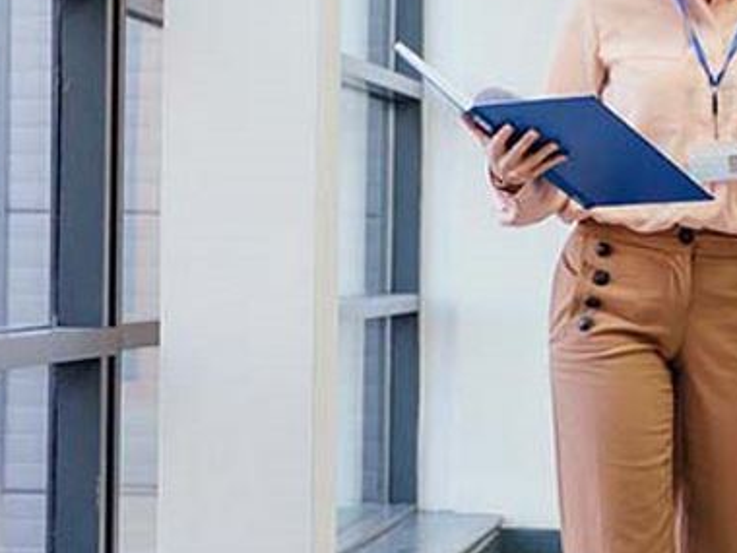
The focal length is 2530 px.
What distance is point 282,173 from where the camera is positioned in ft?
12.8

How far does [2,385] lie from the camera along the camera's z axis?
3926 mm

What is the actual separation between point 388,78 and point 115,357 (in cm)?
315

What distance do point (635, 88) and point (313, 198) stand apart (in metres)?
0.78

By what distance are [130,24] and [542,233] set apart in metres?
3.50

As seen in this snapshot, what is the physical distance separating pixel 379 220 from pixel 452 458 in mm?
820

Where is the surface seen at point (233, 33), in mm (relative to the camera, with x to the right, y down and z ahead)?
(-209, -375, 3912)

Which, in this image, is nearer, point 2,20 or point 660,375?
point 660,375

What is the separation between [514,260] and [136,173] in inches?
134

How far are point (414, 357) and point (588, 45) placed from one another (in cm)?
468

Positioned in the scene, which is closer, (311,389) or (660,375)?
(660,375)

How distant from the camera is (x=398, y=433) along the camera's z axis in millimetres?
7888

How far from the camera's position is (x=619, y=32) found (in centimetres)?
328

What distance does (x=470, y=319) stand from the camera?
26.2 ft

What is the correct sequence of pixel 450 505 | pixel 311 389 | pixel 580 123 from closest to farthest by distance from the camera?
pixel 580 123, pixel 311 389, pixel 450 505

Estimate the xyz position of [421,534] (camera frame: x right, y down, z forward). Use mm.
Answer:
(153, 738, 7242)

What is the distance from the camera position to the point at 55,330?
3969 mm

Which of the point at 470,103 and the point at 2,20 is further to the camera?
the point at 2,20

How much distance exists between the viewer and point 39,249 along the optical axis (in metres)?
4.09

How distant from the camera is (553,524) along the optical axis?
25.9 feet

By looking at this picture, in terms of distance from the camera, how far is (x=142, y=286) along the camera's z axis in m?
4.66

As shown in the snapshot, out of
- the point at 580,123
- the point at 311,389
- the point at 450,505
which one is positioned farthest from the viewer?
the point at 450,505

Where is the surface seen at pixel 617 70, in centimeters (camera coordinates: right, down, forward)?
(32, -27, 328)
